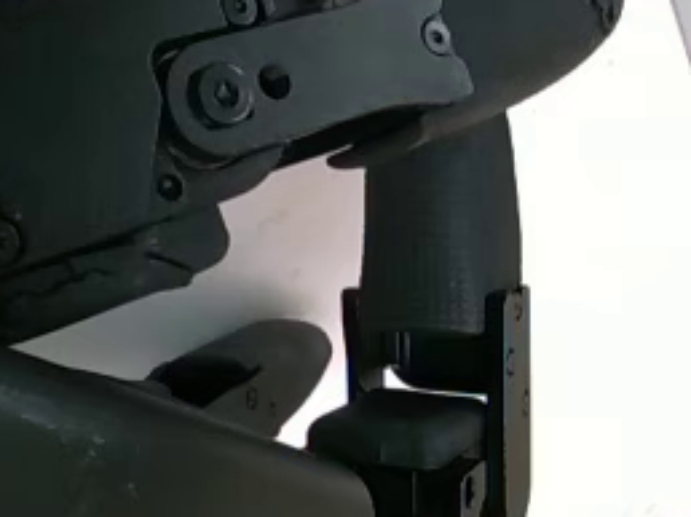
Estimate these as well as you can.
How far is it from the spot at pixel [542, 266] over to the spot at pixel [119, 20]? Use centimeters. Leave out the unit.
23.1
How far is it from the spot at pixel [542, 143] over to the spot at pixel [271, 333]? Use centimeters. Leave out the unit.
9.1
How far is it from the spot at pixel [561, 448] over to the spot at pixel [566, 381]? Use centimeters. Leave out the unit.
3.2
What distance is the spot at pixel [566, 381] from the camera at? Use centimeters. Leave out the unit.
34.2
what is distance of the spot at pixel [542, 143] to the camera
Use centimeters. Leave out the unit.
27.4
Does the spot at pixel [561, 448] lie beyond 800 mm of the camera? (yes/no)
No.
